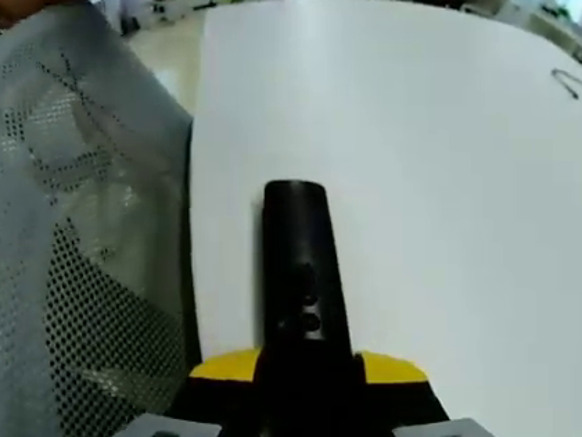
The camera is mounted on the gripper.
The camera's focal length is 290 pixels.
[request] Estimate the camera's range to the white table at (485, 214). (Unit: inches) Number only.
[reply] 6.9
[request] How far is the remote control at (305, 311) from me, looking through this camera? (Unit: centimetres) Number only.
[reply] 11.9
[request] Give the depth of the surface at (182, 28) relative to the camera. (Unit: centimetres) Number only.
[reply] 282.5
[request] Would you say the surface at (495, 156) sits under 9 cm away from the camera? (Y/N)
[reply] N
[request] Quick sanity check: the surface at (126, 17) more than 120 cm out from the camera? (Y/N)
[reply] Y
